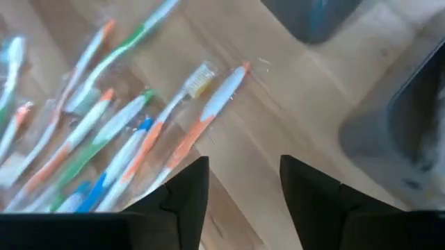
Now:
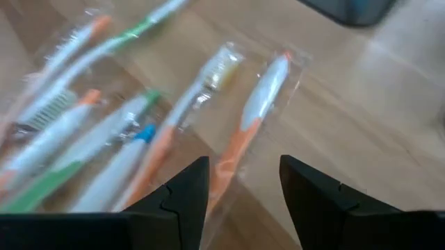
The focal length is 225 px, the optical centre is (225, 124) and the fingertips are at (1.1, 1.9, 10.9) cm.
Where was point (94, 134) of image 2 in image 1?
[114, 122]
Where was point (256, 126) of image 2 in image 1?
[210, 120]
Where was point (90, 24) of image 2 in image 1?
[100, 30]
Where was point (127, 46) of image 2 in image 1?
[130, 51]
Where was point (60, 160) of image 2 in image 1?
[96, 138]
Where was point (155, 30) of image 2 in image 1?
[150, 37]
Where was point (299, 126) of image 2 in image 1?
[242, 121]
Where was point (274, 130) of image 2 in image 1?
[224, 123]
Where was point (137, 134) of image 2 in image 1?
[140, 124]
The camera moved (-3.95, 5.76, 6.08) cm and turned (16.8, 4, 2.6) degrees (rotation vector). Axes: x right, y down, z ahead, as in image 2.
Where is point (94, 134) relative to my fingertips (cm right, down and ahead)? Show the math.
In image 1: (114, 122)
Lens distortion: small
With the camera's turn undone = (114, 122) rotated by (-16.8, -4, -2.6) degrees = (89, 197)
Disparity in y = 197 - 134 = 63 px
Pixels from centre = 197 - 124 = 73 px
Depth = (focal length · move down - pixels from centre · move ahead) / disparity = (225 · 5.76 - 73 · 6.08) / 63 = (1296 - 443.84) / 63 = 852.16 / 63 = 13.5 cm
Right of the camera = (x - centre x) · depth / focal length = (94 - 225) · 13.5 / 225 = -7.9 cm
Down from the camera = (y - centre y) · depth / focal length = (134 - 124) · 13.5 / 225 = 0.6 cm
From the fingertips = (right, down, depth) - fingertips = (-7.9, 0.6, 13.5) - (1.1, 1.9, 10.9) = (-9.0, -1.3, 2.6) cm
Would the fingertips close on that exact spot? no
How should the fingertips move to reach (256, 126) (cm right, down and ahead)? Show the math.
In image 1: (210, 120)
Lens distortion: small
With the camera's turn undone = (210, 120) rotated by (-16.8, -4, -2.6) degrees = (194, 189)
Disparity in y = 189 - 126 = 63 px
Pixels from centre = 189 - 124 = 65 px
Depth = (focal length · move down - pixels from centre · move ahead) / disparity = (225 · 5.76 - 65 · 6.08) / 63 = (1296 - 395.2) / 63 = 900.8 / 63 = 14.3 cm
Right of the camera = (x - centre x) · depth / focal length = (256 - 225) · 14.3 / 225 = 2.0 cm
Down from the camera = (y - centre y) · depth / focal length = (126 - 124) · 14.3 / 225 = 0.1 cm
From the fingertips = (right, down, depth) - fingertips = (2.0, 0.1, 14.3) - (1.1, 1.9, 10.9) = (0.9, -1.8, 3.4) cm
Would the fingertips close on that exact spot? no
